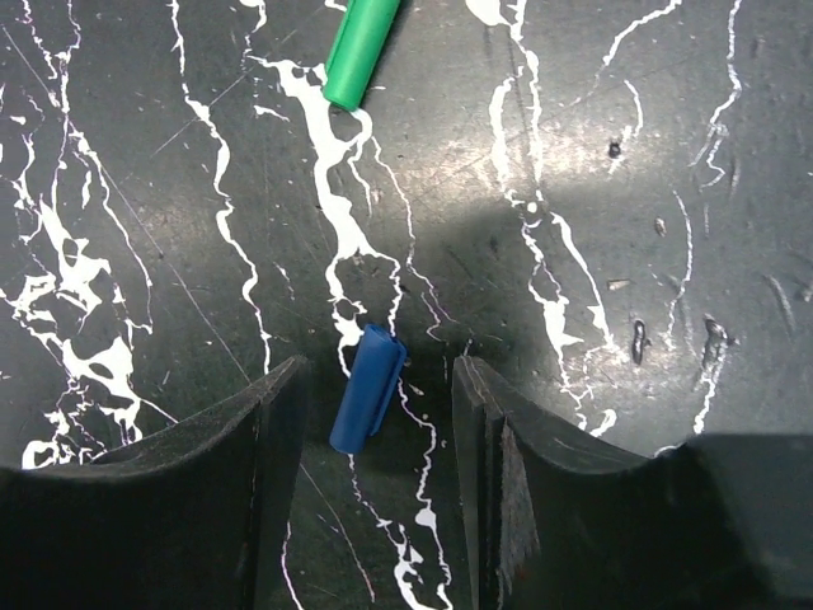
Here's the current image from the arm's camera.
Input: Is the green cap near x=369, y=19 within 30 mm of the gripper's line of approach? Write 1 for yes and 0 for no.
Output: 0
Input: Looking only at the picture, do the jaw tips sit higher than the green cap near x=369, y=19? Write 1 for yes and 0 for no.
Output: 0.
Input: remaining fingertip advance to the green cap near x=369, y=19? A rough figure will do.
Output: Approximately 66 mm.
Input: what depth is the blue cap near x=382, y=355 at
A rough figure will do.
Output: Approximately 152 mm.
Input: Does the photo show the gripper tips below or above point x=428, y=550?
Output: Above.
